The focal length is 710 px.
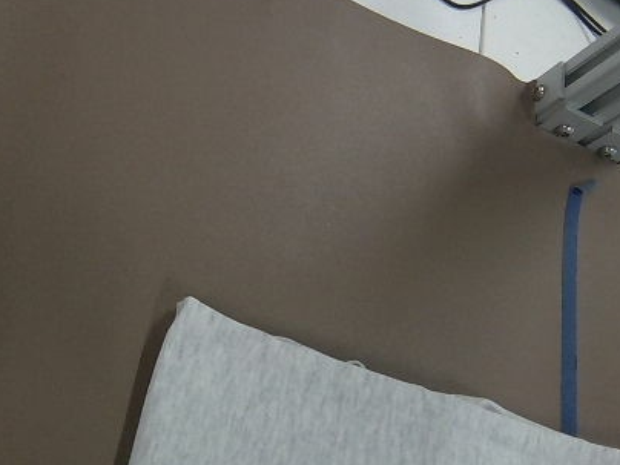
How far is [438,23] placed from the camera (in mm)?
587

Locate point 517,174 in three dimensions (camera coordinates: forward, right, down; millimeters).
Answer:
(404, 115, -32)

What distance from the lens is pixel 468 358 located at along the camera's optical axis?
13.61 inches

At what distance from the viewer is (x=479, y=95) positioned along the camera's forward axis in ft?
1.354

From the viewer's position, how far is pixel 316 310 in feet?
1.045

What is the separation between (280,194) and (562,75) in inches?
7.29

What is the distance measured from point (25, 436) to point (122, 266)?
0.074m

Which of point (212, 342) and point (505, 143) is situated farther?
point (505, 143)

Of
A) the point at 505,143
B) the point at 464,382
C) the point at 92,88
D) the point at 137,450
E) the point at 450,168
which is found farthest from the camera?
the point at 505,143

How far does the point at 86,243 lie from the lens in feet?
0.921

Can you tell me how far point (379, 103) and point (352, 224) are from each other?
0.075 m

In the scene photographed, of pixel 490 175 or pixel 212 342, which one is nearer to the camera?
pixel 212 342

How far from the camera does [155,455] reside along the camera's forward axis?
260 mm

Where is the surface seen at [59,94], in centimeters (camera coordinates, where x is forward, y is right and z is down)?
(29.8, -10.7, -5.9)

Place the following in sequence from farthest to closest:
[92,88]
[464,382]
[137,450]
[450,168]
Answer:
[450,168] → [464,382] → [92,88] → [137,450]

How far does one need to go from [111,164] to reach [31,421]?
0.357ft

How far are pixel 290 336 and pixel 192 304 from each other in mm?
49

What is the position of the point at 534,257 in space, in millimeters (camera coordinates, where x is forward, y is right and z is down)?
(388, 119, 13)

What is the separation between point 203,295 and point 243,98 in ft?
0.331

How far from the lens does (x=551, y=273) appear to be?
38.9 cm

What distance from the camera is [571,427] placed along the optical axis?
35.8 cm

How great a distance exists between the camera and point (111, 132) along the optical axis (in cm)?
30.2

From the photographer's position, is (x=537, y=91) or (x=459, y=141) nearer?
(x=459, y=141)
